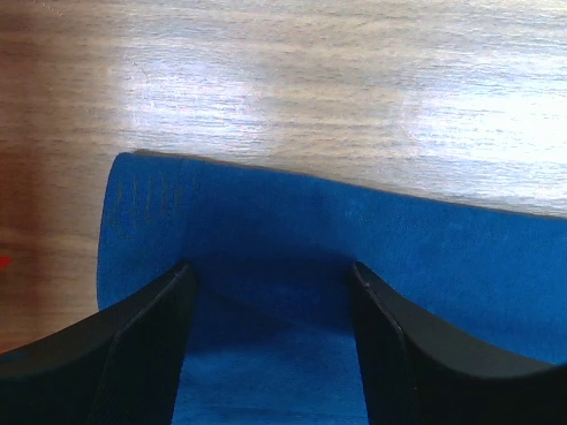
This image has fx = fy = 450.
distance from camera to the point at (184, 256)? A rough figure will do.
I'd estimate 6 in.
Distance of the flat blue cloth at pixel (458, 268) relative to the point at (201, 33)? A rough figure will do.
Straight line: 4 in.
What depth would a depth sensor at the camera report for the flat blue cloth at pixel (458, 268)? A rough figure will do.
6 in from the camera.
I want to know how far the point at (474, 90) is from the camera. A rough figure will do.
Maybe 5 in.
What's the depth of the point at (416, 137) in this frame? A rough figure will do.
Estimated at 6 in.
For this image, determine the depth of the point at (262, 158). A rough figure will do.
The camera is 6 in from the point at (262, 158).
